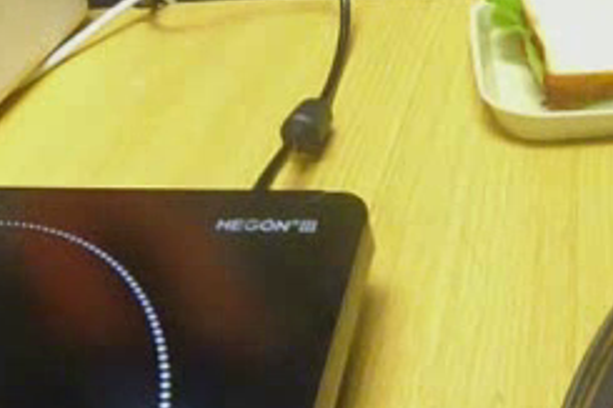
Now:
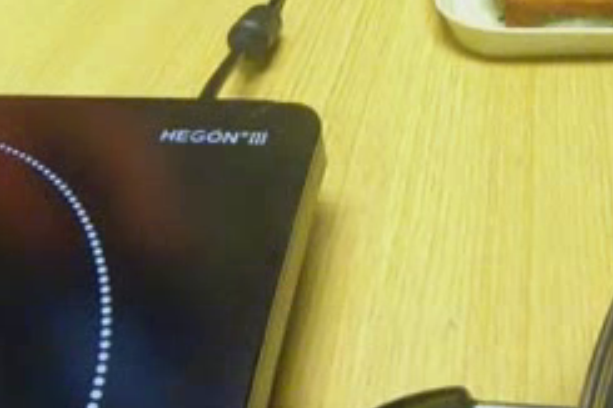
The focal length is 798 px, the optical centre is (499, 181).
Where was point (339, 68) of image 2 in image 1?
[388, 158]
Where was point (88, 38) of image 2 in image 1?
[148, 133]
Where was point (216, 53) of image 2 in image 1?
[270, 146]
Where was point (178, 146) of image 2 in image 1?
[233, 235]
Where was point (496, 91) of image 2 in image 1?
[541, 173]
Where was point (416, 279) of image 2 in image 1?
[465, 355]
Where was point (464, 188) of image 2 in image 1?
[510, 268]
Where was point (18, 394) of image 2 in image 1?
out of view
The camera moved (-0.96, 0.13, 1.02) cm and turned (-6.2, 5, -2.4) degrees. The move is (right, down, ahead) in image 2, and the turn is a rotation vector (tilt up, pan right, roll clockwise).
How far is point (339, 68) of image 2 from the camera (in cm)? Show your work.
Match in image 1: (388, 158)
Lens distortion: too large to triangulate
Depth by eye ~ 33.4 cm
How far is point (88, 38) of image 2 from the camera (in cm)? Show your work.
Match in image 1: (148, 133)
Lens distortion: too large to triangulate
Depth by eye ~ 34.7 cm
